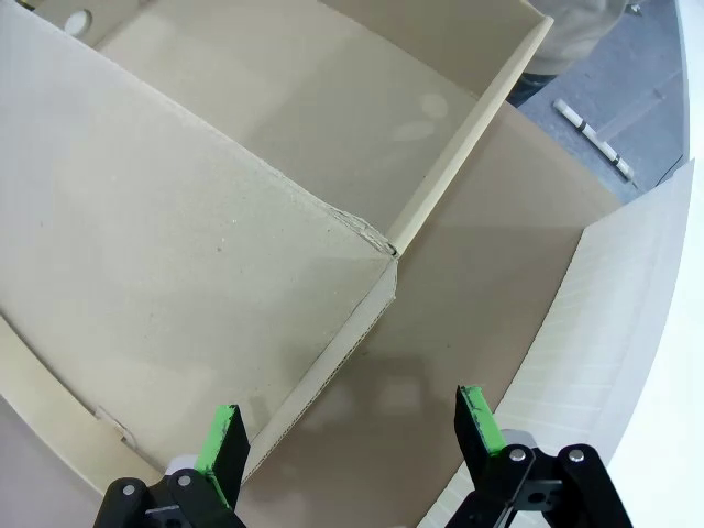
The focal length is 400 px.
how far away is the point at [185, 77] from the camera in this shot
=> 10.2in.
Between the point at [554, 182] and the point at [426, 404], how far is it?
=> 7.2in.
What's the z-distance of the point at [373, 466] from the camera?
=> 9.4in.
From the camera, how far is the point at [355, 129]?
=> 10.2in.
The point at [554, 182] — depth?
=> 10.3in.
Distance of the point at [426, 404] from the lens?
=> 9.6in.
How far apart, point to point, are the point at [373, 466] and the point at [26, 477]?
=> 12.1in.
